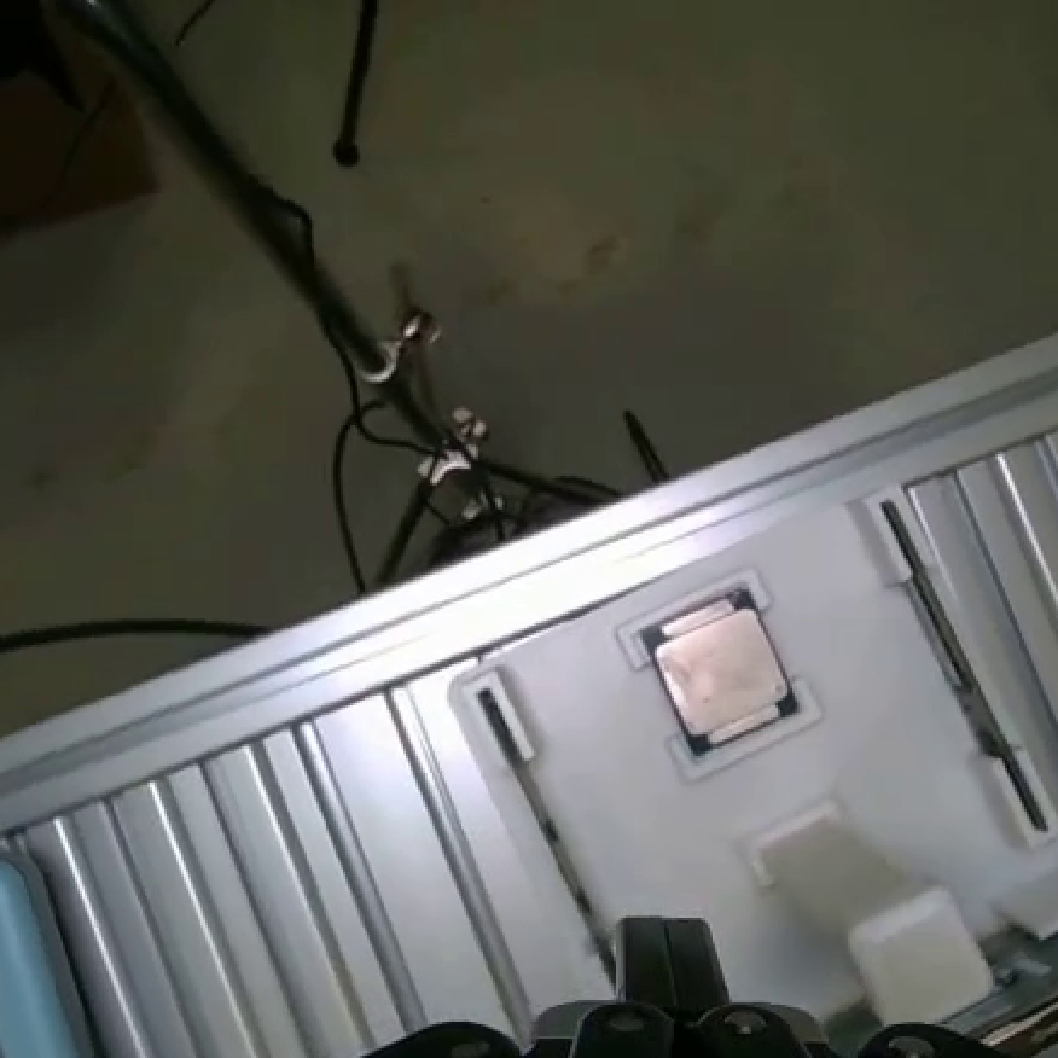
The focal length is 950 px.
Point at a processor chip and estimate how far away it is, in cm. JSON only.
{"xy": [723, 677], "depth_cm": 35.9}
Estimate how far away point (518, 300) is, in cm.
128.3
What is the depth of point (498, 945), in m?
0.371
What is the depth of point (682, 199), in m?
1.297
